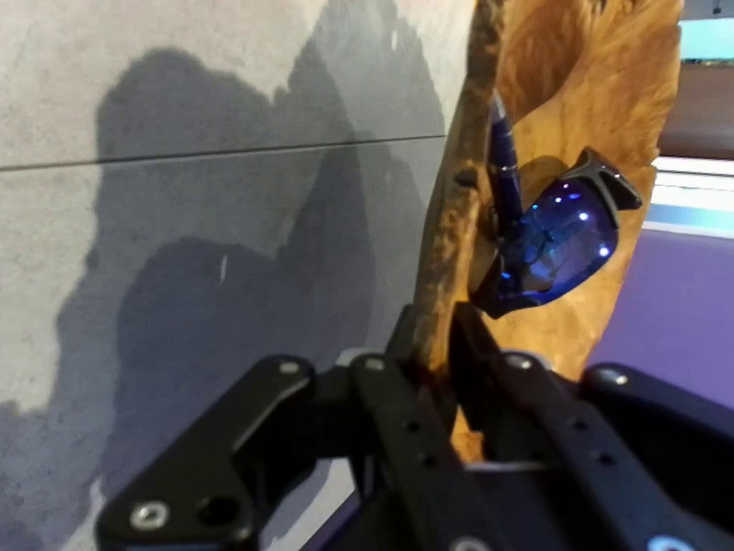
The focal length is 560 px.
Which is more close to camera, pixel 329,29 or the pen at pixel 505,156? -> the pen at pixel 505,156
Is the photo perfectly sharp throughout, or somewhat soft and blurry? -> Somewhat soft and blurry
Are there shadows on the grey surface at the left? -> Yes, large dark shadows
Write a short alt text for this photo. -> A black gripper at the edge of a carved wooden vessel holding a pen and blue-lensed sunglasses.
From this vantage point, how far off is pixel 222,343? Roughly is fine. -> roughly 22 centimetres
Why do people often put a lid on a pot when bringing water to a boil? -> A lid traps heat, so the water boils sooner.
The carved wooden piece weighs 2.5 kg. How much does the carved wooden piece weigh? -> The carved wooden piece weighs 2.5 kg.
